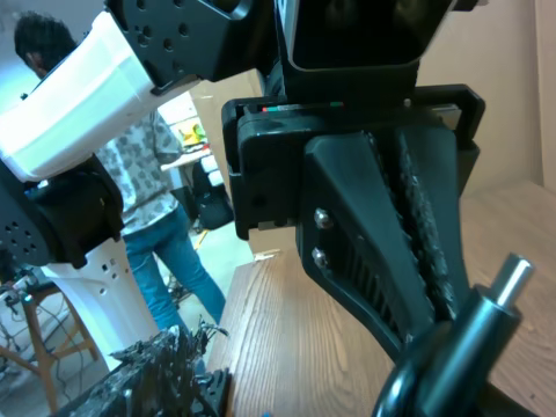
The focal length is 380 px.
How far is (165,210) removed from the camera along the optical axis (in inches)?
61.00

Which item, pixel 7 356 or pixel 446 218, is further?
pixel 7 356

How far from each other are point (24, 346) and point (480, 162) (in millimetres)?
2851

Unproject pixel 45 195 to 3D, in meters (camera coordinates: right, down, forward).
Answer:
(-0.206, -0.012, 0.346)

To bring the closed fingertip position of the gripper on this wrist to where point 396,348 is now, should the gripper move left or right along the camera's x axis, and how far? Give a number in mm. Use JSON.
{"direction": "right", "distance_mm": 28}

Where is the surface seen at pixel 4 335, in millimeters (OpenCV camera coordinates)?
(-1746, 812, 2510)

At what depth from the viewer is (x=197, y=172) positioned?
11.596 feet

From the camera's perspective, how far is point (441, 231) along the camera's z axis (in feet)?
0.342

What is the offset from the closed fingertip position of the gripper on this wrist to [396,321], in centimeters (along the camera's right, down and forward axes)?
(2.7, -0.3, 0.7)

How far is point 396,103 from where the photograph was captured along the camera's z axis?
13.5 centimetres

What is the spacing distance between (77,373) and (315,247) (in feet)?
8.409

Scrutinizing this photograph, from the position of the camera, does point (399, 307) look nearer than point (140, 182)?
Yes

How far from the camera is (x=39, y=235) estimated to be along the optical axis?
33.8 cm

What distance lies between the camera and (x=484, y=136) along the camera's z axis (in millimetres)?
853

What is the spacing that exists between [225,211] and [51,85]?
3.207m

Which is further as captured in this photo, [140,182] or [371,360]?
[140,182]

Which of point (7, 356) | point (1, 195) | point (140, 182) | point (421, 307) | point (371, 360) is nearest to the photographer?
point (421, 307)

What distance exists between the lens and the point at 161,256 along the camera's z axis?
1.655m

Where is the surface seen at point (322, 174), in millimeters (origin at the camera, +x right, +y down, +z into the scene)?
(14, -10, 114)

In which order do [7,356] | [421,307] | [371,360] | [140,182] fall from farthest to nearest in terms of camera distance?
[7,356] > [140,182] > [371,360] > [421,307]

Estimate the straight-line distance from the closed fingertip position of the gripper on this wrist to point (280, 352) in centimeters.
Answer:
62.0

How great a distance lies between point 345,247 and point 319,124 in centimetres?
4.5

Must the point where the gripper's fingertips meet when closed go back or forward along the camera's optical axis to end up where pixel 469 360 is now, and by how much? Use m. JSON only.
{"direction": "back", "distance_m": 0.030}

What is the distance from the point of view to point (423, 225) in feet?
0.352

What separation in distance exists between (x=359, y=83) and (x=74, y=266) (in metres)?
0.333

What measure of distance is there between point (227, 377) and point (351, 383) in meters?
0.215

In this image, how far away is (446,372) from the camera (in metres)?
0.067
